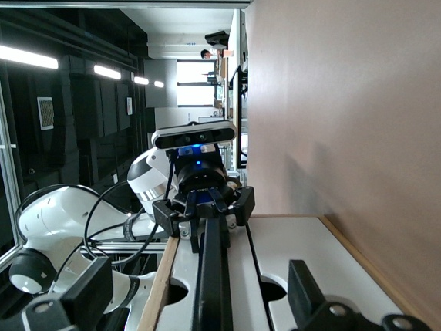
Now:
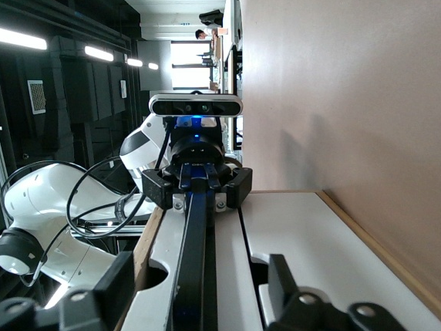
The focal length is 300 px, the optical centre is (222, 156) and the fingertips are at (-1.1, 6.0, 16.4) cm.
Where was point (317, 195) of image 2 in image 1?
[319, 220]
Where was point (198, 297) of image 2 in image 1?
[219, 311]
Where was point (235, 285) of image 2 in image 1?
[246, 302]
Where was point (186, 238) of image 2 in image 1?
[206, 259]
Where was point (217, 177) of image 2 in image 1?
[222, 200]
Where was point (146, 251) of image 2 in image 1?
[169, 271]
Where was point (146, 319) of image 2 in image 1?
[173, 330]
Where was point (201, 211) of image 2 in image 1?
[215, 233]
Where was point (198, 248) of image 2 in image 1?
[217, 269]
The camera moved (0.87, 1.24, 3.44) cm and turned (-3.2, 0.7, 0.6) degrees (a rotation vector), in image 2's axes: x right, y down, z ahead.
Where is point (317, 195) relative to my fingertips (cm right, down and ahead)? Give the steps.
Same point in image 1: (319, 220)
Lens distortion: small
With the camera's turn undone = (319, 220) rotated by (3.2, -0.7, -0.6) degrees = (315, 201)
Disparity in y = 201 - 195 = 6 px, too small to triangulate
Estimated depth ~ 36.5 cm
Right of the camera = (x - centre x) * depth / focal length = (317 - 222) * 36.5 / 300 = 11.6 cm
Down from the camera = (y - centre y) * depth / focal length = (195 - 156) * 36.5 / 300 = 4.7 cm
Offset = (right, down, depth) - fingertips = (11.6, 4.7, 36.5) - (-1.1, 6.0, 16.4) = (12.7, -1.3, 20.1) cm
Between the fingers? no
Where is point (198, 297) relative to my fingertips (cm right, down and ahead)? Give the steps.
Same point in image 1: (219, 311)
Lens distortion: small
With the camera's turn undone = (219, 311) rotated by (3.2, -0.7, -0.6) degrees = (217, 290)
Disparity in x = 217 - 198 = 19 px
Pixels from centre = 217 - 222 = -5 px
Depth = (focal length * move right - pixels from centre * move ahead) / disparity = (300 * 0.87 - (-5) * 3.44) / 19 = (261 - (-17.2)) / 19 = 278.2 / 19 = 14.6 cm
Right of the camera = (x - centre x) * depth / focal length = (198 - 222) * 14.6 / 300 = -1.2 cm
Down from the camera = (y - centre y) * depth / focal length = (297 - 156) * 14.6 / 300 = 6.9 cm
Offset = (right, down, depth) - fingertips = (-1.2, 6.9, 14.6) - (-1.1, 6.0, 16.4) = (-0.1, 0.9, -1.8) cm
Between the fingers? yes
